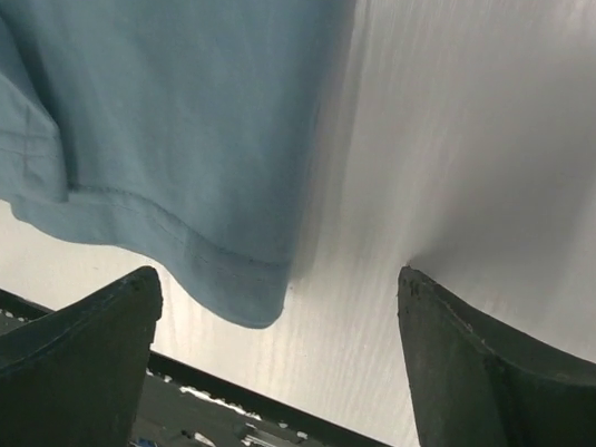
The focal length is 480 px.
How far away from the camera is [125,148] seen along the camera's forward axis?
0.161m

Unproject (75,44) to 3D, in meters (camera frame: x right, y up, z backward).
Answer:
(-0.072, 0.058, -0.152)

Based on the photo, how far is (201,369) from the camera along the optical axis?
8.52 inches

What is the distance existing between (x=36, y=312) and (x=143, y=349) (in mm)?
149

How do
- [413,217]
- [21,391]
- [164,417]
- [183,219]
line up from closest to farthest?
1. [21,391]
2. [413,217]
3. [183,219]
4. [164,417]

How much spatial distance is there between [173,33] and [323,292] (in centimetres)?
9.6

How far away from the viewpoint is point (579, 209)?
12.3 cm

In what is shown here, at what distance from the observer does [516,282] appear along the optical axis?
139 millimetres

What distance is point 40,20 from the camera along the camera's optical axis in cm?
15.0

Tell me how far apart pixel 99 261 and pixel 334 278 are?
0.107 meters

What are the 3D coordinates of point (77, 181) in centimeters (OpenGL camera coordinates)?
(-8.1, 1.6, -17.4)

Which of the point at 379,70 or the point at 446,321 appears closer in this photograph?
the point at 446,321

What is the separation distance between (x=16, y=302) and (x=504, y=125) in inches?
9.77

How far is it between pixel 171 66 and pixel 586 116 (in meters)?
0.113

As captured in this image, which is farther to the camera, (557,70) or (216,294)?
(216,294)

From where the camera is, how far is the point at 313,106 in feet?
0.433

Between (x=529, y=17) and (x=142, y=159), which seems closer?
(x=529, y=17)

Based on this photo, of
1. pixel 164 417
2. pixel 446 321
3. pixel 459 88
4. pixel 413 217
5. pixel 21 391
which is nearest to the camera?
pixel 21 391

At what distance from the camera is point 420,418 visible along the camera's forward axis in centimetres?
11.9

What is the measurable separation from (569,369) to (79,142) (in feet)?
0.520

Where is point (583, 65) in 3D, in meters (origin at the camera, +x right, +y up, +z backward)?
(0.064, 0.036, -0.107)

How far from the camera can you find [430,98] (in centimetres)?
12.3

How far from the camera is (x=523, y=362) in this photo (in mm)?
75
